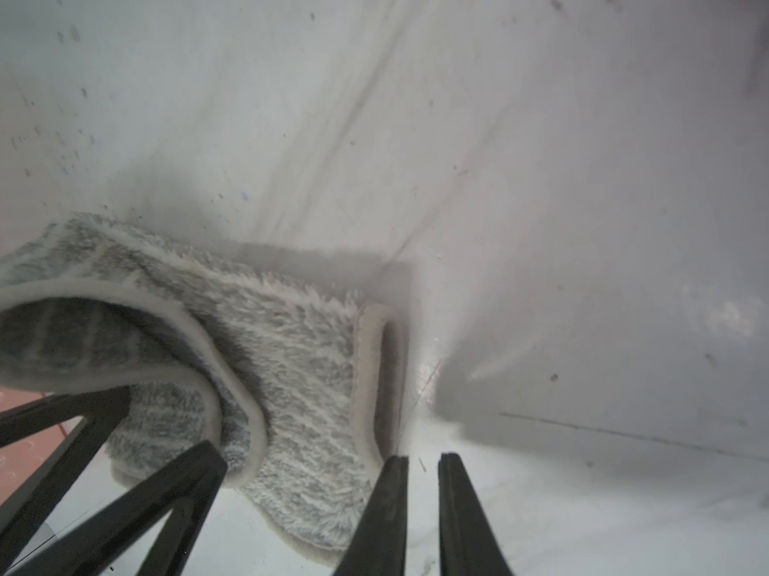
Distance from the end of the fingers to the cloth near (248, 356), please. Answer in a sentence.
The fingertips are 7.0 cm from the cloth near (248, 356).
